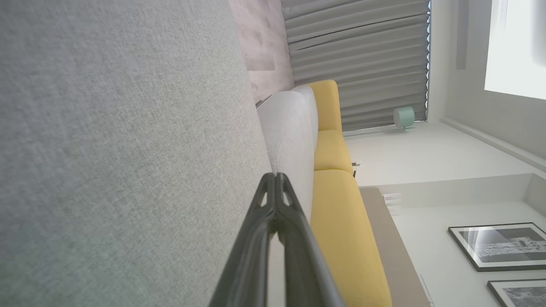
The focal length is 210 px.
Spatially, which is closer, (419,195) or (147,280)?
(147,280)

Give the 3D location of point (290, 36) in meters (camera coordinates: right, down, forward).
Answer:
(0.277, -1.975, 3.221)

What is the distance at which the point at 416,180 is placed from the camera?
6.074 feet

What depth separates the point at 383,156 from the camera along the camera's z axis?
2.427m

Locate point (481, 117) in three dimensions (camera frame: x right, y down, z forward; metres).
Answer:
(2.554, -0.558, 2.434)

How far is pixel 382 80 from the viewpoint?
320.2cm

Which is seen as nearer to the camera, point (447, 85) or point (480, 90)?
point (480, 90)

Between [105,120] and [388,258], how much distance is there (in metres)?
1.442

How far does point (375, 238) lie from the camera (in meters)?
1.355

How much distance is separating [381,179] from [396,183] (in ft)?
0.440

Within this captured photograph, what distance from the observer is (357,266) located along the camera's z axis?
2.806ft

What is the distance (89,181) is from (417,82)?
13.126 feet

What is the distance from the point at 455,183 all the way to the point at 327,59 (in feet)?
8.080

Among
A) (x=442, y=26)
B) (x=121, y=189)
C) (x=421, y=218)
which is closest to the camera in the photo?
(x=121, y=189)

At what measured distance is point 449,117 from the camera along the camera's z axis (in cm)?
307.0

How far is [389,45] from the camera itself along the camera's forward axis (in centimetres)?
300.8

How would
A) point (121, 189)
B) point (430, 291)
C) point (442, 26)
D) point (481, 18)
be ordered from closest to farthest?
point (121, 189), point (430, 291), point (481, 18), point (442, 26)

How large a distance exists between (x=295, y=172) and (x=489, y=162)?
2.245 meters

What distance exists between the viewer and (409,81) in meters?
3.137

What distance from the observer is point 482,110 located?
2.400 meters

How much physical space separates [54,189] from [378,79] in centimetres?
380.9

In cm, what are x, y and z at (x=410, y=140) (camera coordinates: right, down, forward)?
(183.0, -29.2, 272.1)

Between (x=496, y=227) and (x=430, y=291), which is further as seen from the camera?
(x=496, y=227)
